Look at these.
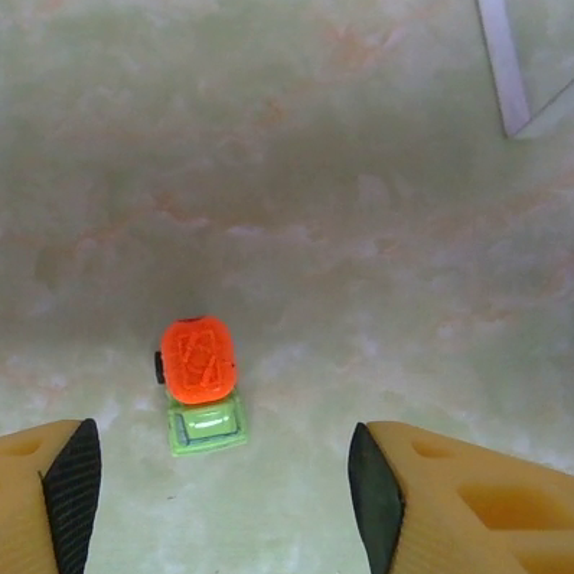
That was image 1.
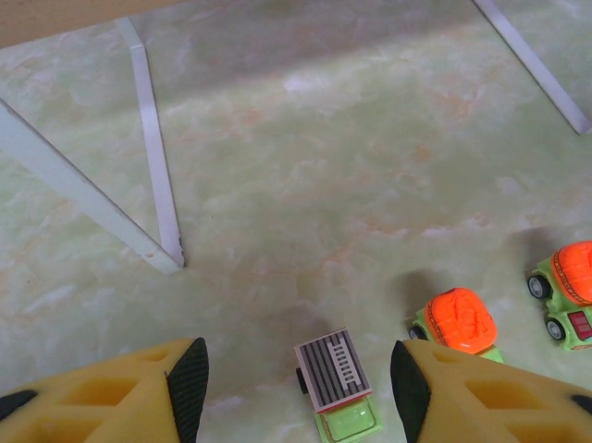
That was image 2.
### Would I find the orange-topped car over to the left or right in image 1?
left

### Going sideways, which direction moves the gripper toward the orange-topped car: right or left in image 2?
right

